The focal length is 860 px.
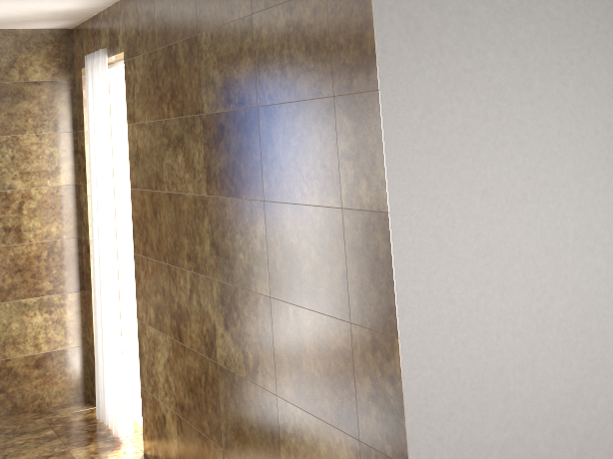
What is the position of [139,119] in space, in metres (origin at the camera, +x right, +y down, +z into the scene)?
(-0.90, -0.59, 4.62)

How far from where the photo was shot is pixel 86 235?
586cm

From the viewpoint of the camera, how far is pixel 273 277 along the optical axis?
131 inches

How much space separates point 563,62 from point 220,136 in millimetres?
1466

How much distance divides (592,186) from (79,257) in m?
3.95

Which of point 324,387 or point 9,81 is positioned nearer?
point 324,387

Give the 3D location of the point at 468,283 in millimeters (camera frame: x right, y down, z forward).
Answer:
(490, 156, 2710)

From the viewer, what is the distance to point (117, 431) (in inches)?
208

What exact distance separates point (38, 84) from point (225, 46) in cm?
270

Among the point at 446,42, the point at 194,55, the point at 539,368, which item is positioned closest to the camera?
the point at 446,42

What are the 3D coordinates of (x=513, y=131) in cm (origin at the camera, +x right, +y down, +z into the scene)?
(66, -31, 276)

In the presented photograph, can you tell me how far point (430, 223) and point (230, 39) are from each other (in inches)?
50.9

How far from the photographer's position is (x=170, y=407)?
4.55 m

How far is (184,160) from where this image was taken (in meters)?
4.06

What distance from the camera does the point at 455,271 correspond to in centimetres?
269

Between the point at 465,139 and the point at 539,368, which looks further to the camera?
the point at 539,368

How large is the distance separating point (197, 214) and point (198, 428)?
0.99 m

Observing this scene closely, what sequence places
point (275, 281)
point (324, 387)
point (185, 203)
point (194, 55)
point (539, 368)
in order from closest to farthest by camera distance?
point (539, 368) → point (324, 387) → point (275, 281) → point (194, 55) → point (185, 203)

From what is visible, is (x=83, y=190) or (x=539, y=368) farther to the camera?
(x=83, y=190)

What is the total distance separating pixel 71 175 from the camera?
5897mm

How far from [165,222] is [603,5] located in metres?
2.38

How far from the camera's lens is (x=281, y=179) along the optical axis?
3167mm

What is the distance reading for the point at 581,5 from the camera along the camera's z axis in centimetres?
288
